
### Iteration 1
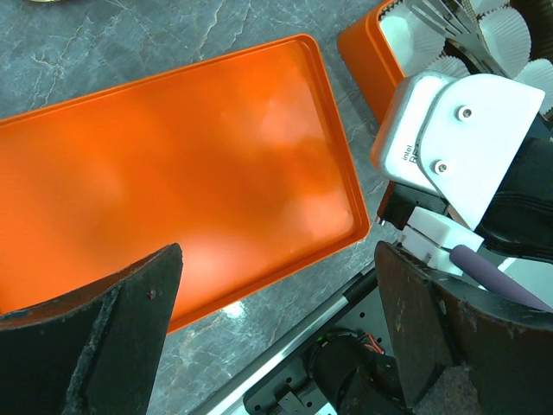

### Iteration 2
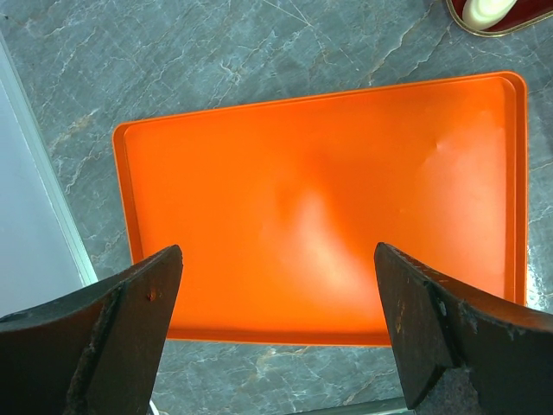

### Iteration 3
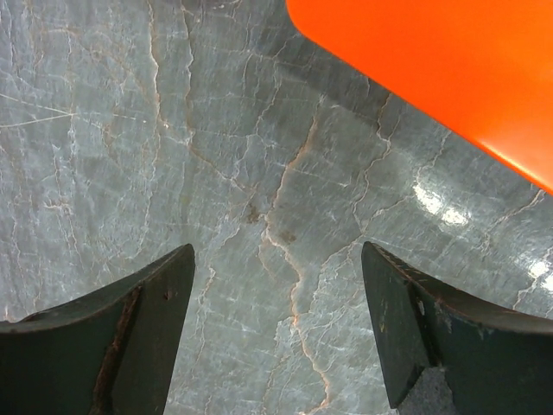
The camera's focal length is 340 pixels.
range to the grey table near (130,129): 209 mm
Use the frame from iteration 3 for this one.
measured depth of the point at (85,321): 69 mm
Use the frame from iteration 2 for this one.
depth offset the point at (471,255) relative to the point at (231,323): -56 mm
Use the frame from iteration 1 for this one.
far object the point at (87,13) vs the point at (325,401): The point at (325,401)
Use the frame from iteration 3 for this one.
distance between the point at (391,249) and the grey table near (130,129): 175 mm
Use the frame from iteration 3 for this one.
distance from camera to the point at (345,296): 222 mm
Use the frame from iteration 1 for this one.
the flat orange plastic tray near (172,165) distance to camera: 286 mm
